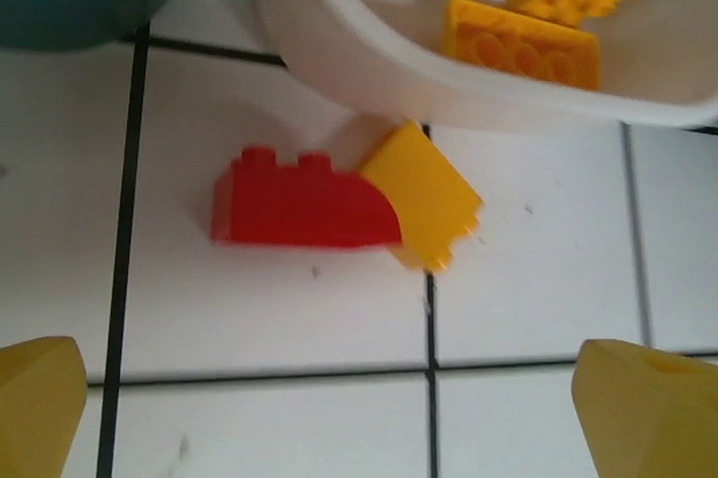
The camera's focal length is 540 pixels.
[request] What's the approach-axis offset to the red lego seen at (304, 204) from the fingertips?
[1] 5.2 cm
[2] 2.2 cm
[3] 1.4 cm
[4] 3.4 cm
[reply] 1
